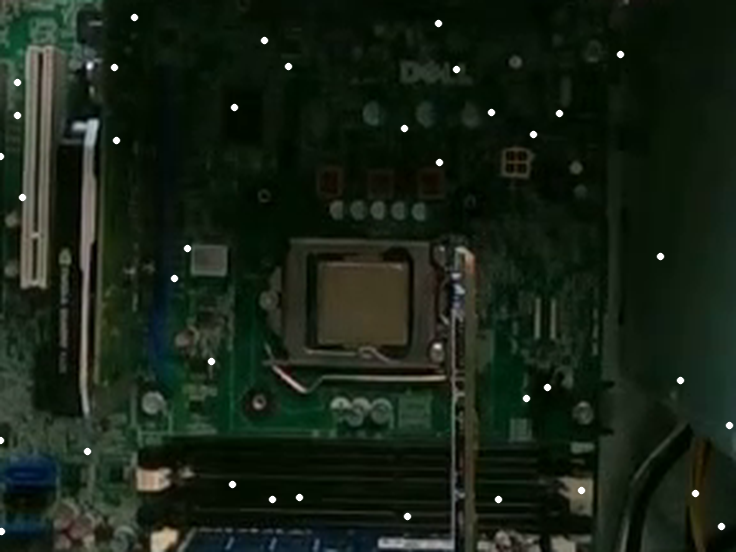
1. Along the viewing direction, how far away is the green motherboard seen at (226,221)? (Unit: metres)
0.371 meters.
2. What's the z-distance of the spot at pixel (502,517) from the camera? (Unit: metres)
I'd estimate 0.366 meters.
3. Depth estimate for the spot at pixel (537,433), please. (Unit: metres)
Roughly 0.373 meters.
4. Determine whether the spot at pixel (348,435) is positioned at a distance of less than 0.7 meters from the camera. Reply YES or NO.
YES.
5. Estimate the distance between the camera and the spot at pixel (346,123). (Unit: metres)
Estimated at 0.367 meters.
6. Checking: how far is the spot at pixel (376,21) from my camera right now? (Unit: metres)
0.365 meters from the camera.
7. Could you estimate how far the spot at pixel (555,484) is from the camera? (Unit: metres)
Roughly 0.363 meters.
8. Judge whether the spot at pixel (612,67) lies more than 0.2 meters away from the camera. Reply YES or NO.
YES.
